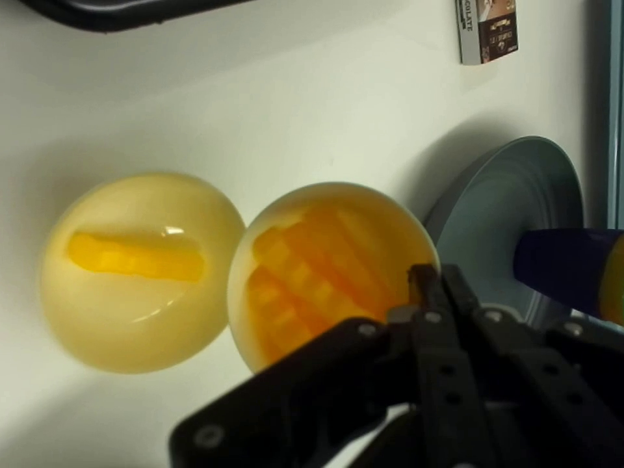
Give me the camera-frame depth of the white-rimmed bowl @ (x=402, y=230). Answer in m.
Close to 0.165 metres.
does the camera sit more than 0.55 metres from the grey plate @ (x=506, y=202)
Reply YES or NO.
NO
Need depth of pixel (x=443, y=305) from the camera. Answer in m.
Roughly 0.133 metres from the viewpoint.
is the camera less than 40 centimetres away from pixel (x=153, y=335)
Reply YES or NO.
YES
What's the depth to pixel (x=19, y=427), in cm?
Somewhere near 21.1 centimetres.
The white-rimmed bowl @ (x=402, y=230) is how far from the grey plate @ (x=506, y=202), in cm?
About 28.4 centimetres, straight-line.
